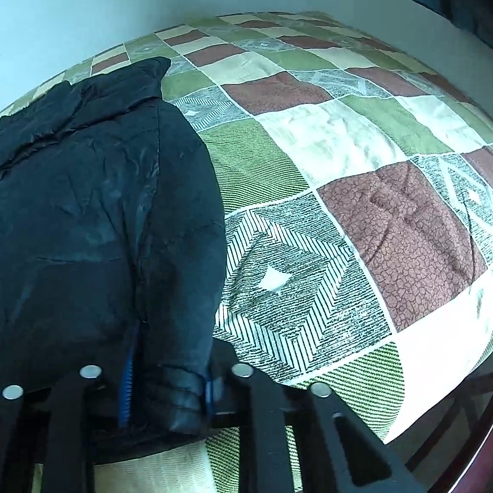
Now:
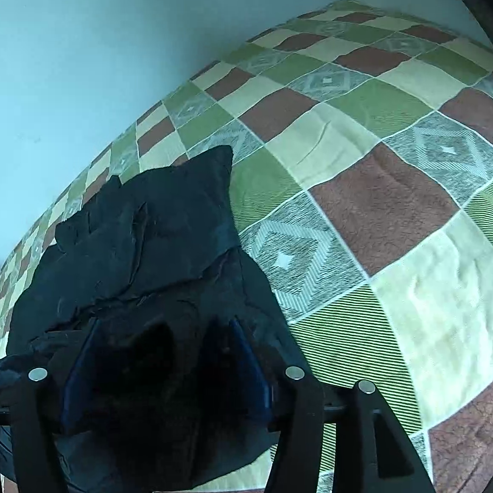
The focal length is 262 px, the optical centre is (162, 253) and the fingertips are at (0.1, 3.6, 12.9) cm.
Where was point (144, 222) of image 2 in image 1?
[90, 93]
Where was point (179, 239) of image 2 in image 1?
[116, 93]
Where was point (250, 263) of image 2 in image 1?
[166, 104]
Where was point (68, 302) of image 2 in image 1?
[5, 148]
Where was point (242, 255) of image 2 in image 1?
[161, 102]
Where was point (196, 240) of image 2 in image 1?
[129, 90]
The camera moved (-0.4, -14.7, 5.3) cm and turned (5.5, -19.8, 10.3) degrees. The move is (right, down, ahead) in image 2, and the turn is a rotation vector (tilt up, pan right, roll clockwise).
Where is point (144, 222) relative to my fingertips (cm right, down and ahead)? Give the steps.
Match in image 1: (90, 93)
Lens distortion: too large to triangulate
Estimated depth ≈ 29.5 cm
Right of the camera = (x - centre x) × depth / focal length = (144 - 162) × 29.5 / 262 = -2.0 cm
Down from the camera = (y - centre y) × depth / focal length = (222 - 253) × 29.5 / 262 = -3.5 cm
Offset = (right, down, depth) - fingertips = (-2.0, -3.5, 29.5) - (0.1, 3.6, 12.9) = (-2.1, -7.1, 16.6) cm
Between the fingers? no
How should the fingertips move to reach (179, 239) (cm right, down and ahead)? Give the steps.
Match in image 1: (116, 93)
Lens distortion: too large to triangulate
Estimated depth ≈ 24.1 cm
Right of the camera = (x - centre x) × depth / focal length = (179 - 162) × 24.1 / 262 = 1.6 cm
Down from the camera = (y - centre y) × depth / focal length = (239 - 253) × 24.1 / 262 = -1.3 cm
Offset = (right, down, depth) - fingertips = (1.6, -1.3, 24.1) - (0.1, 3.6, 12.9) = (1.5, -4.9, 11.2) cm
Between the fingers? no
